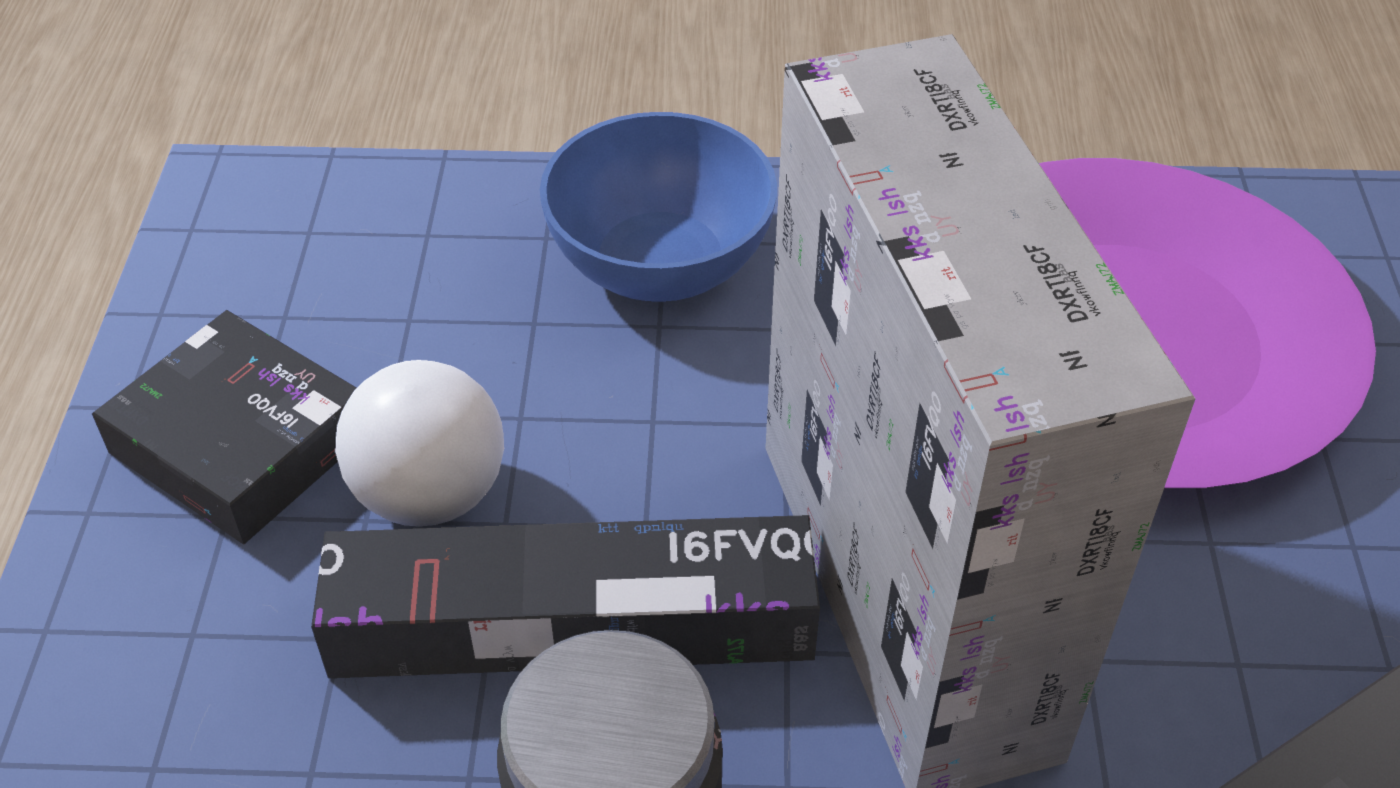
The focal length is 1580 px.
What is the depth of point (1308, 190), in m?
0.791
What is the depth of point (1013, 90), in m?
2.152
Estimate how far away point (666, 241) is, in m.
0.760
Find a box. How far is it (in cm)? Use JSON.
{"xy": [957, 410], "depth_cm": 43.6}
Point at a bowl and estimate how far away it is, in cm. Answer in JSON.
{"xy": [658, 203], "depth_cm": 77.3}
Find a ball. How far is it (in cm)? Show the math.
Position in the image: (419, 443)
Endpoints: (336, 443), (503, 443)
Apparent size = 503 − 336 = 167 px
Physical size ≈ 6.4 cm
Depth = focal length × physical size ÷ apparent size = 1580 × 6.4 ÷ 167 = 60.6 cm
